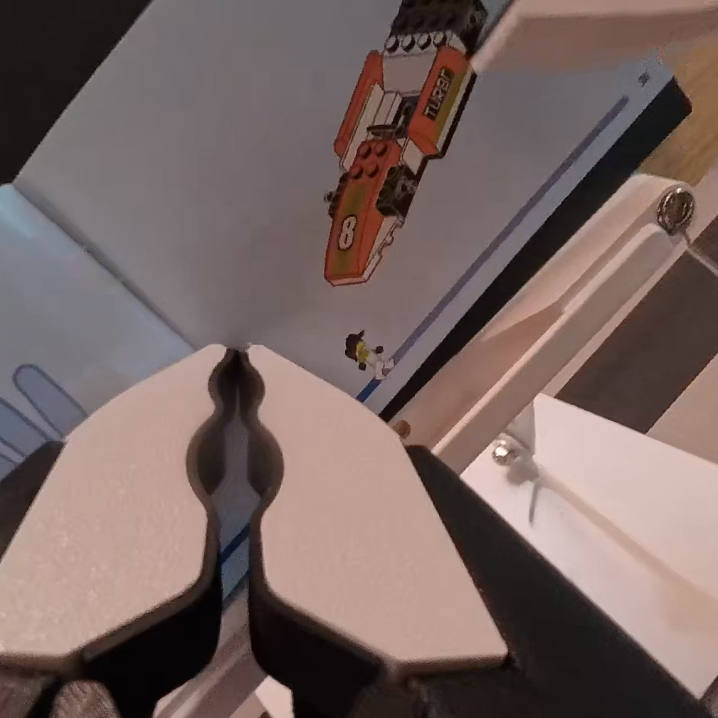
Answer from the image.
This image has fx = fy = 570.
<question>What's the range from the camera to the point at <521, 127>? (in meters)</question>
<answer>0.162 meters</answer>
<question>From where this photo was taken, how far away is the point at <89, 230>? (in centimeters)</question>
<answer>12.0 centimeters</answer>
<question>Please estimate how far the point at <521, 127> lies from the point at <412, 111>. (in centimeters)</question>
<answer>3.1 centimeters</answer>
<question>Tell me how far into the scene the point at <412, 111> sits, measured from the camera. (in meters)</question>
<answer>0.149 meters</answer>
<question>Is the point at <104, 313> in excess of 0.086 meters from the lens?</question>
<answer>yes</answer>
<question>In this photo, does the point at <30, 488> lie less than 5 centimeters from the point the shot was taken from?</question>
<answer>no</answer>
